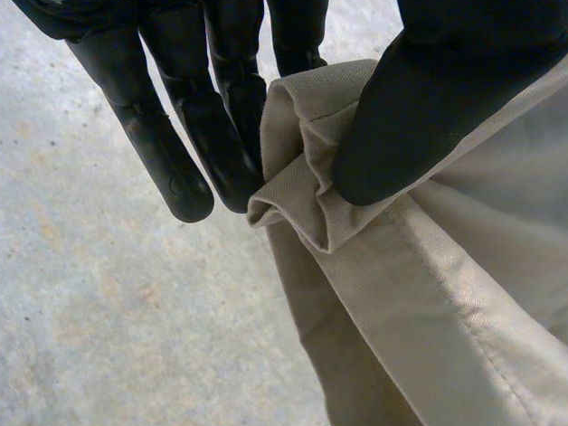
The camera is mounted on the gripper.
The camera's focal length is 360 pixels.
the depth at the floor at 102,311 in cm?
64.8cm.

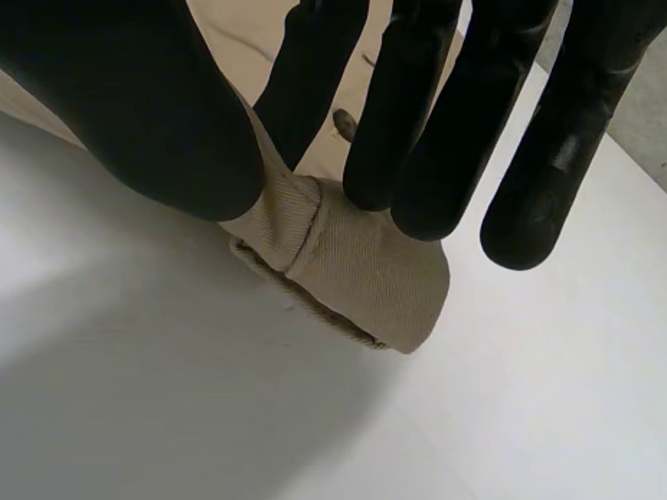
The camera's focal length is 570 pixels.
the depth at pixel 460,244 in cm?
29.0cm.

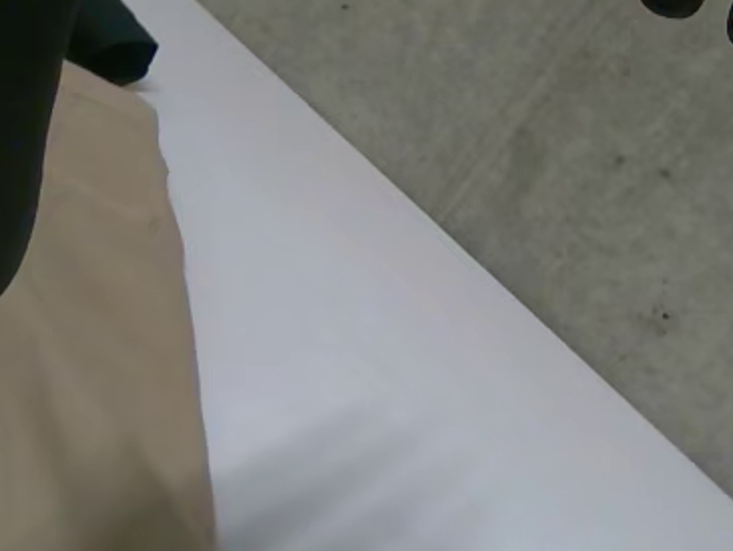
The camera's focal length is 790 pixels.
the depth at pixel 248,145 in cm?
63.3cm.

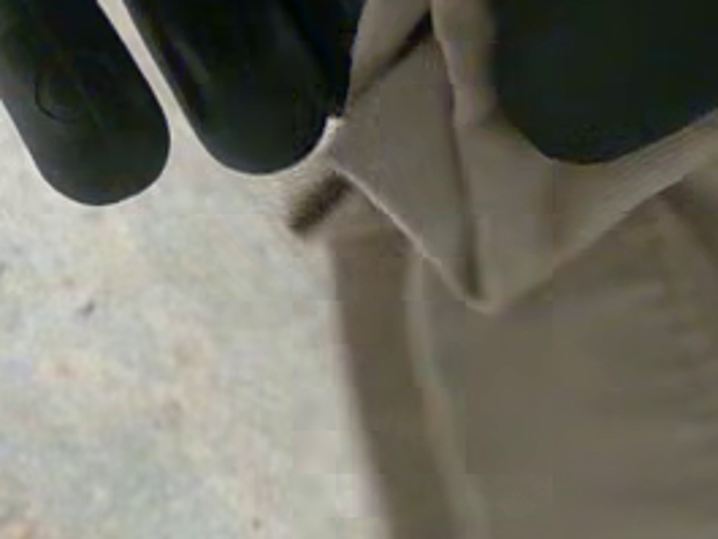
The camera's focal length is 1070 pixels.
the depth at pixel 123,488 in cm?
67.2cm.

